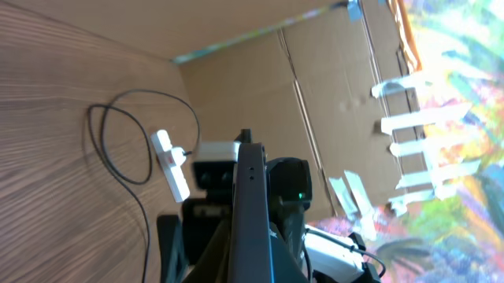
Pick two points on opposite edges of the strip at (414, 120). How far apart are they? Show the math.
True size ≈ 32.5 cm
Opposite edges: (381, 127), (468, 110)
Size in pixels = sqrt((468 - 381)^2 + (127 - 110)^2) = 89 px
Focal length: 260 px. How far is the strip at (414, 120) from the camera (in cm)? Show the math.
Distance = focal length * true size / size in pixels = 260 * 32.5 / 89 = 94.9 cm
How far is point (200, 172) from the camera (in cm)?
22.7
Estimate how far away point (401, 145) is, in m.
1.01
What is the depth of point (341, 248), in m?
0.42
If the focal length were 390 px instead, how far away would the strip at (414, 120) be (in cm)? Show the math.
Distance = focal length * true size / size in pixels = 390 * 32.5 / 89 = 142.4 cm
